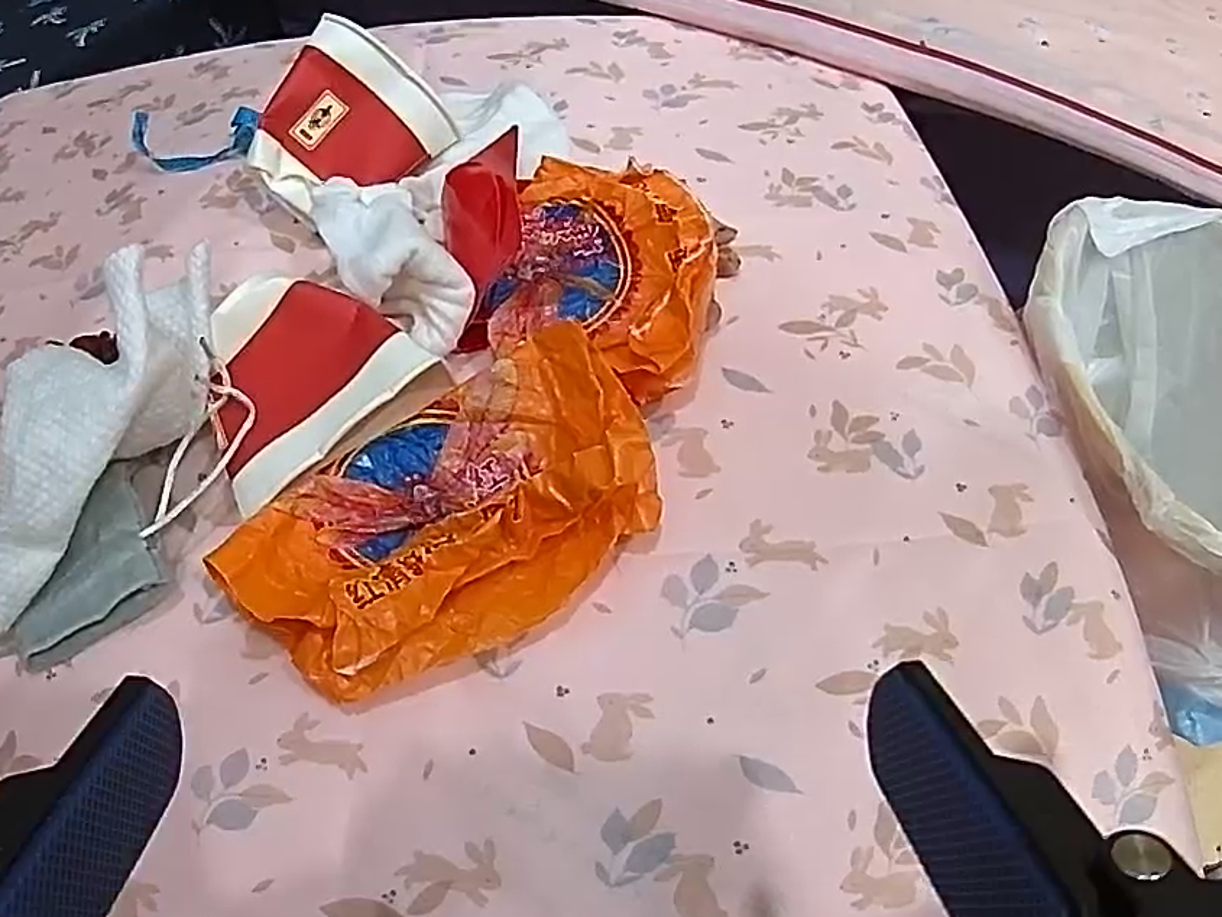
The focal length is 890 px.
(1) Longest visible extent of the orange plastic bag at column 454, row 528? Tell me briefly.
Solution: Around 13.6 cm, longest side.
(2) Estimate the true distance between the orange wrapper at column 615, row 253 and the grey face mask at column 109, row 574. Tell me briefly.
Solution: Estimated: 22.7 cm.
